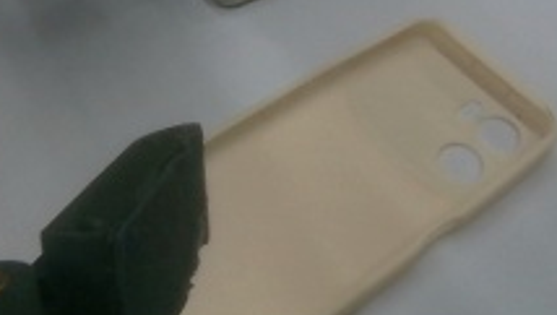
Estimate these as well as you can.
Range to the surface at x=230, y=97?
9.2 inches
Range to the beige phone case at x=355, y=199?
7.9 inches
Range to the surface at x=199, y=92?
9.3 inches
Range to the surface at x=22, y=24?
10.4 inches
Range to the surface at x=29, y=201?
8.5 inches
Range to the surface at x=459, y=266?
7.4 inches
